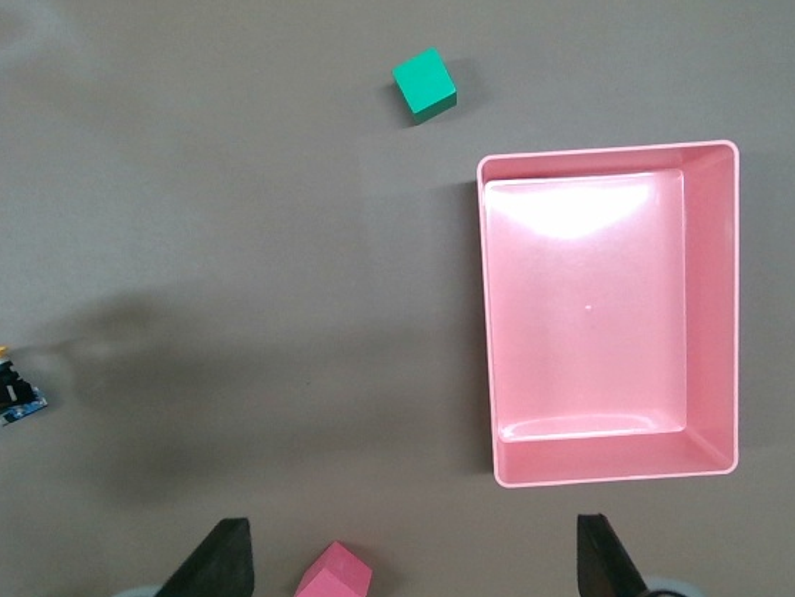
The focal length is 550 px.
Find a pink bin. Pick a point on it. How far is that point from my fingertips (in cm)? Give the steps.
Where the fingertips would meet: at (415, 523), depth ≈ 16.4 cm
Pink bin: at (611, 244), depth ≈ 61.2 cm
Ahead = object depth − fingertip depth = 61.2 − 16.4 = 44.8 cm
Right of the fingertips ≈ 18.8 cm
Down from the fingertips ≈ -14.5 cm
Straight-line distance = √(ahead² + right² + down²) = √(44.8² + 18.8² + (-14.5)²) = 50.7 cm
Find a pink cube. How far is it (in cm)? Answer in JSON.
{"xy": [331, 590], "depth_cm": 60.6}
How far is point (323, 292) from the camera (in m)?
0.627
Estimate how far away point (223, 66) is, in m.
0.595
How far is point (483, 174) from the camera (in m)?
0.520
